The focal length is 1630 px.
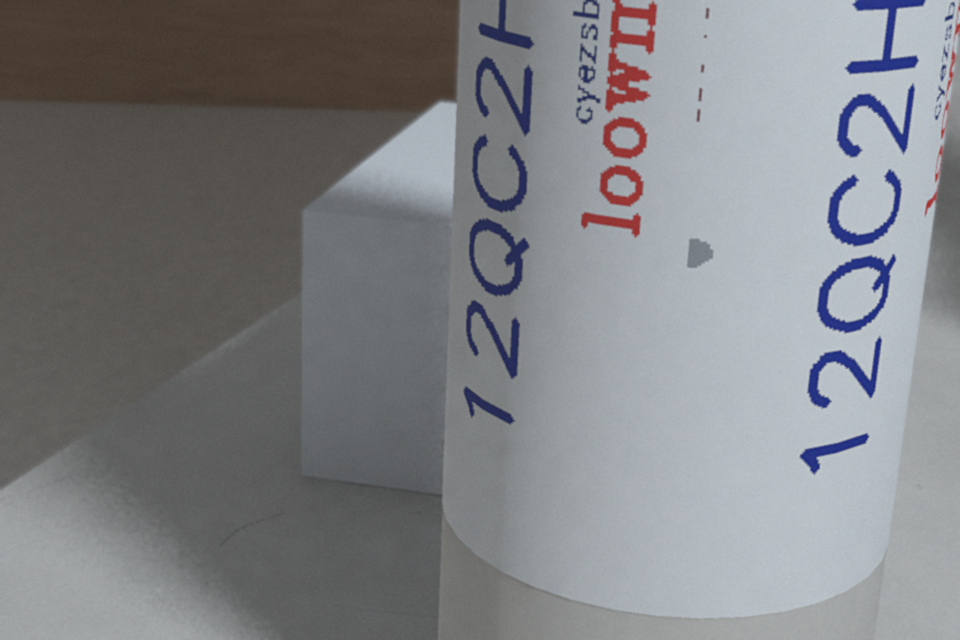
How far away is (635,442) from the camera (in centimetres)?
18.7

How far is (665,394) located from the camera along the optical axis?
18.4 cm

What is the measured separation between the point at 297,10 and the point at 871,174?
344.5 centimetres

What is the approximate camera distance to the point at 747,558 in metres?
0.192

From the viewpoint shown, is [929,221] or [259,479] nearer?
[929,221]

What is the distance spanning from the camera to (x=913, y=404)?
0.367 m

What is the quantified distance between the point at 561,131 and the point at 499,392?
34 millimetres

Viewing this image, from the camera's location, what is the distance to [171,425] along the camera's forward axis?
340 mm

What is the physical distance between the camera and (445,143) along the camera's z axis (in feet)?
1.149

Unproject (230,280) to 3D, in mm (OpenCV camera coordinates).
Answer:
(-378, -60, 2466)

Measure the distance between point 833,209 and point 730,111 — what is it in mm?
17

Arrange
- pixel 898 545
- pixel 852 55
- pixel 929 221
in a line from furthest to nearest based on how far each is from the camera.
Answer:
pixel 898 545 > pixel 929 221 > pixel 852 55

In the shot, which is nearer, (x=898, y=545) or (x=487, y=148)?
(x=487, y=148)

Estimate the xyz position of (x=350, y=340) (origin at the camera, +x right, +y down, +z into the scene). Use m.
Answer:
(-0.024, 0.004, 0.306)

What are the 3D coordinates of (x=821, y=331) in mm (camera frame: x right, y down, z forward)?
(39, 1, 184)

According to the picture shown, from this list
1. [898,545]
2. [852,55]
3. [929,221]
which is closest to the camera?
[852,55]

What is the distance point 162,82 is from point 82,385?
164.6cm

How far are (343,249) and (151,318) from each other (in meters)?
2.042

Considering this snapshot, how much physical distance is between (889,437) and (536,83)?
0.206 ft

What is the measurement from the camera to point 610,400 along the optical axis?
0.186m

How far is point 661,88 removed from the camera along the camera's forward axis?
17.3 cm

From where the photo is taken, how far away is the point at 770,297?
0.181 metres

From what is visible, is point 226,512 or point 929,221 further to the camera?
point 226,512
